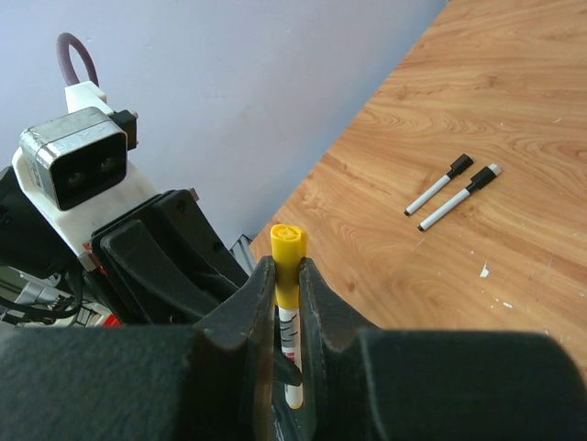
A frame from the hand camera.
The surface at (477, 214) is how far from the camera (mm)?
About 394 millimetres

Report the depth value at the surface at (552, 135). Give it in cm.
About 37.9 centimetres

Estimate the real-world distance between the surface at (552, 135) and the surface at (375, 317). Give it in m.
About 0.277 metres

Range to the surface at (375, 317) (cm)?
About 41.8 centimetres

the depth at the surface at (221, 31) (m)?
About 0.685 metres

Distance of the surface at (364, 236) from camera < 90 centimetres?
Yes

